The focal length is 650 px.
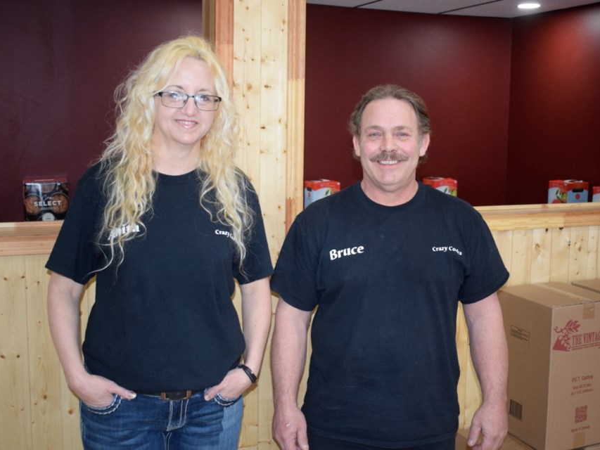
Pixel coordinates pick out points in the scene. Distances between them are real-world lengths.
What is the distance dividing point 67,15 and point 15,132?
0.75 m

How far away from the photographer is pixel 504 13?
486cm

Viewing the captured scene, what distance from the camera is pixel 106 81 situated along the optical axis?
13.0ft

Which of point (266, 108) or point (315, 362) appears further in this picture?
point (266, 108)

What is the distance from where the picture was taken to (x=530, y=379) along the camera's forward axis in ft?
8.07

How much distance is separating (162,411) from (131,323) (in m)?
0.21

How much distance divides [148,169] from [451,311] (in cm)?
81

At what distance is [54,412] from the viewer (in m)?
2.13

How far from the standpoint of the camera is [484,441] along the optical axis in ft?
5.45

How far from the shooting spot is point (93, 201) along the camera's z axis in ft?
4.61

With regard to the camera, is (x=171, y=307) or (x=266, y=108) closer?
(x=171, y=307)

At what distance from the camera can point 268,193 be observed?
7.52 ft

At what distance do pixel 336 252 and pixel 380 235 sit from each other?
0.39ft

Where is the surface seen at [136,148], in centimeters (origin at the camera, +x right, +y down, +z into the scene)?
(-36, -17, 144)

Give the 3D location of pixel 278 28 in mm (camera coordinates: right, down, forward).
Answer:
(-74, -669, 2223)

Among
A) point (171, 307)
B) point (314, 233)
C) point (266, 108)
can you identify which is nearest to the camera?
point (171, 307)

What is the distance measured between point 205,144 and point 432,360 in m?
0.76

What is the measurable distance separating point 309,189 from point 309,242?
1847 mm

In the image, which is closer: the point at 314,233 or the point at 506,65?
the point at 314,233

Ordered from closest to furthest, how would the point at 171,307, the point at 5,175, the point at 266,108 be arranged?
the point at 171,307, the point at 266,108, the point at 5,175

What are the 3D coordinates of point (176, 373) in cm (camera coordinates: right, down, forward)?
(-26, 32, 140)

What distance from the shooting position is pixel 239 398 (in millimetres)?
1525

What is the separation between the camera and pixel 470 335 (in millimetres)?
1752
